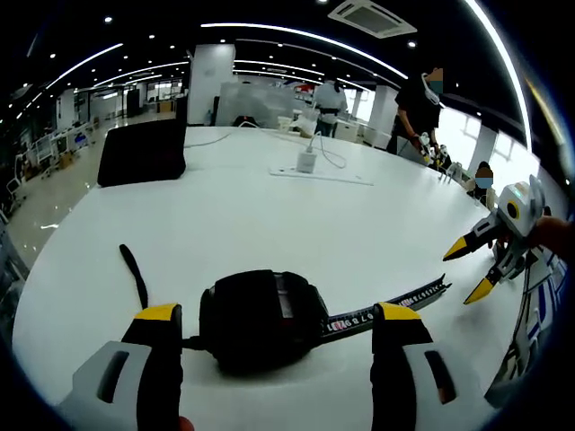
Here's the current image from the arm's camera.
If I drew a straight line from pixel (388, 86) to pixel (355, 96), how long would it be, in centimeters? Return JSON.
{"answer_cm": 129.7}
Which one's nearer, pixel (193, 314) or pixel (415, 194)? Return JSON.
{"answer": "pixel (193, 314)"}
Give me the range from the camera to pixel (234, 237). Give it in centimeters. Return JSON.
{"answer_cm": 25.6}
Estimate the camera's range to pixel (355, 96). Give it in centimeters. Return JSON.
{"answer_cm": 518.1}
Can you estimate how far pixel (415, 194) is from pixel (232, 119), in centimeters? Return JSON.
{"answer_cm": 100.6}
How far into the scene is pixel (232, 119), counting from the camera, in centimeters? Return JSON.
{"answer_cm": 97.8}
